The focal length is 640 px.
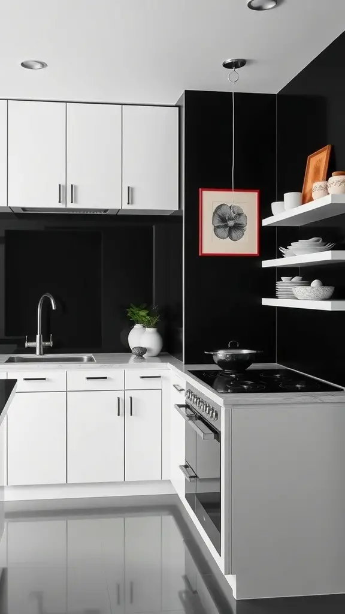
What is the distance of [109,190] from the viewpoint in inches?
173

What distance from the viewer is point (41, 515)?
3.95 metres

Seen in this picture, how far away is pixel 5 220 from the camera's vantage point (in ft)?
15.5

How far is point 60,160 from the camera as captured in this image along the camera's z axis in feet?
14.3

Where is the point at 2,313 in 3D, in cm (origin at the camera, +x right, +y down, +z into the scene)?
(-125, 5, 474)

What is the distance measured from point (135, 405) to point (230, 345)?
29.2 inches

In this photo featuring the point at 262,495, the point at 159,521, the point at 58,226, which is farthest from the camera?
the point at 58,226

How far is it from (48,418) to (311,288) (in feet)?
6.48

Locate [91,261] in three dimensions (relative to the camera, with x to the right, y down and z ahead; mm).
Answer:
(-606, -340, 4848)

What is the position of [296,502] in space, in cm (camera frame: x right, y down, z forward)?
(55, 87, 288)

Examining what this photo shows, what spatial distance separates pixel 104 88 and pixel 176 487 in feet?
8.55

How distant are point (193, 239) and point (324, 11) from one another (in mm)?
1673

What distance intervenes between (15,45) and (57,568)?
2673 mm

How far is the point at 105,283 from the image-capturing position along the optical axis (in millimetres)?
4863

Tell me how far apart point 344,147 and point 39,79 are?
1913 mm

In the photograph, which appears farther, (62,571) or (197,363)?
(197,363)

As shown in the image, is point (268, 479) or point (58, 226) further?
point (58, 226)

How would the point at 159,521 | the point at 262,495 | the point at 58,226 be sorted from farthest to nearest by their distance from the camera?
the point at 58,226 > the point at 159,521 > the point at 262,495

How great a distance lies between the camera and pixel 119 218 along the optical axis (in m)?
4.82

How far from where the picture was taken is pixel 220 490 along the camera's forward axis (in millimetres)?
2881

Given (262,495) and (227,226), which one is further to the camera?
(227,226)

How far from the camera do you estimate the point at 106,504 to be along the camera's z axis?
4.17 m

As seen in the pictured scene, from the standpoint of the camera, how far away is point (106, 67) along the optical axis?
146 inches
